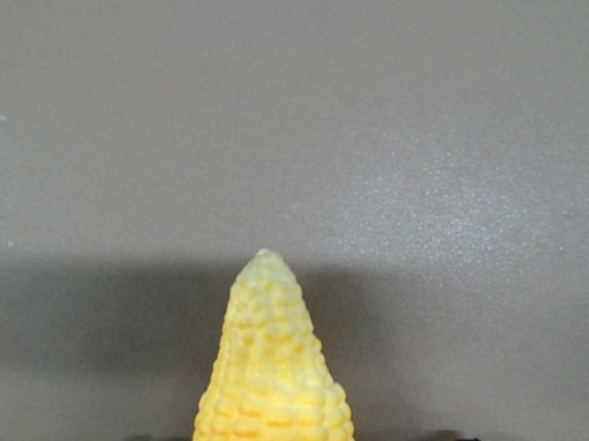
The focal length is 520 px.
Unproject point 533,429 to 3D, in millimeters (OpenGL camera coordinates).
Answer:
(68, -60, -140)

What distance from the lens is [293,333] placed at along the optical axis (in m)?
0.123

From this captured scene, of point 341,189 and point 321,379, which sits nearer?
point 321,379

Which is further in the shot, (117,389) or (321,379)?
(117,389)

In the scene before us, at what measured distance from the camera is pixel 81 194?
0.156 m

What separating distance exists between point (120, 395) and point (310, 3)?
12.6cm

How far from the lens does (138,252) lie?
15.3 cm

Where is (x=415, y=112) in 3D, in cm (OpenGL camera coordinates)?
(3.5, 3.1, -15.1)

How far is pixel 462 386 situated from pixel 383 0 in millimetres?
114

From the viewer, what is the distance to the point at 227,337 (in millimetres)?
127

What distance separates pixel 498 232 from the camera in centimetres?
14.6

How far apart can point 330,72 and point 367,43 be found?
1.3 centimetres

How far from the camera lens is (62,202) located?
15.6 cm

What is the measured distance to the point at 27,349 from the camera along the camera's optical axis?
15.3cm

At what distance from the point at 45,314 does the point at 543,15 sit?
168 millimetres

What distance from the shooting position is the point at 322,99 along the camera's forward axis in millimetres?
153

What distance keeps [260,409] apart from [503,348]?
73 millimetres

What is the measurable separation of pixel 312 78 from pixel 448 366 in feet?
0.300

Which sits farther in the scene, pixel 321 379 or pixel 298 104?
pixel 298 104

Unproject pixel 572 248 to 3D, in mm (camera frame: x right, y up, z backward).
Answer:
(80, -8, -144)

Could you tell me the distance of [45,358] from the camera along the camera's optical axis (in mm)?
152
